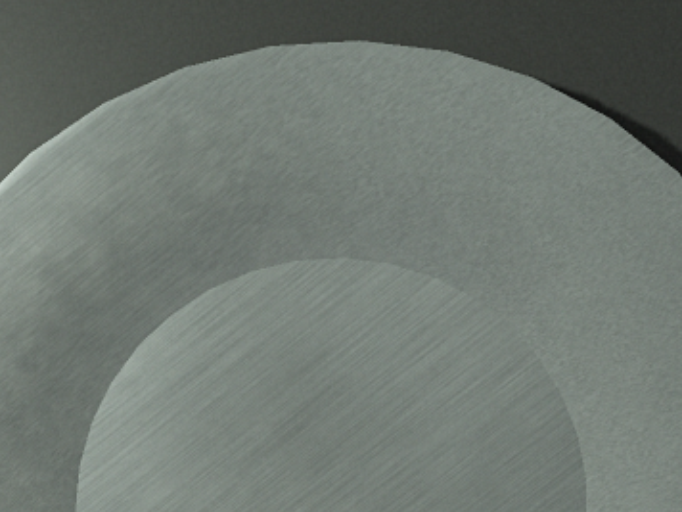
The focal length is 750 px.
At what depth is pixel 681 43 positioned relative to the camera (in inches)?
8.76

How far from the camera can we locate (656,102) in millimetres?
222

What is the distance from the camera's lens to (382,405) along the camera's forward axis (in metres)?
0.208

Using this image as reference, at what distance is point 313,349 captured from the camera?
8.08 inches

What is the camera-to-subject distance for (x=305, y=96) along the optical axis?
0.628ft

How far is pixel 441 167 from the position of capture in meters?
0.201

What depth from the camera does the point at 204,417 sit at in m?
0.201

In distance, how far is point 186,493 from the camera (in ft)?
0.659
